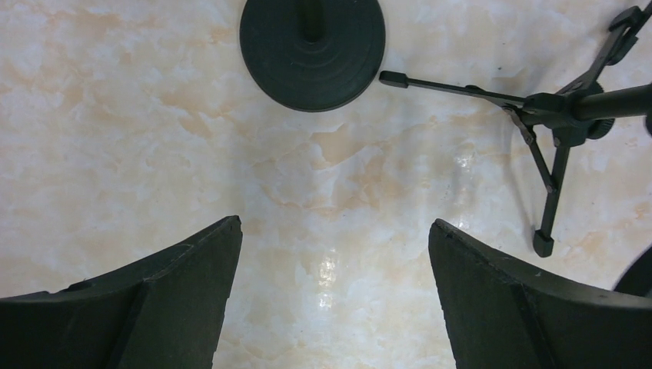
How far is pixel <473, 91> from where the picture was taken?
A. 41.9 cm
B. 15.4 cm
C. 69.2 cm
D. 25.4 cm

D

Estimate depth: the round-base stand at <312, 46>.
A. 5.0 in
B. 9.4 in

B

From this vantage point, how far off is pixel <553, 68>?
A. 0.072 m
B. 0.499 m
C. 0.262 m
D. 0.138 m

C

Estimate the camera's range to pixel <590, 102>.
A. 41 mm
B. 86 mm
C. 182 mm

C

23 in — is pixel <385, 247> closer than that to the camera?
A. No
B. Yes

B

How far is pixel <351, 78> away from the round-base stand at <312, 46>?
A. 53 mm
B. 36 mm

B

